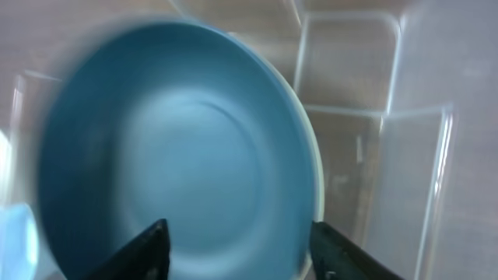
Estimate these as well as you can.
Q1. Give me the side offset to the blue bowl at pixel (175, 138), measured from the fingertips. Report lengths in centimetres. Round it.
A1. 6 centimetres to the left.

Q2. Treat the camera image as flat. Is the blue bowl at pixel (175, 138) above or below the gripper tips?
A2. The blue bowl at pixel (175, 138) appears above the gripper tips in the camera image.

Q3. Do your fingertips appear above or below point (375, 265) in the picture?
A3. In the picture, the fingertips are above point (375, 265).

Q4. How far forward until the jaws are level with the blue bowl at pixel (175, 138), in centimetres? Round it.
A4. Looks like 11 centimetres.

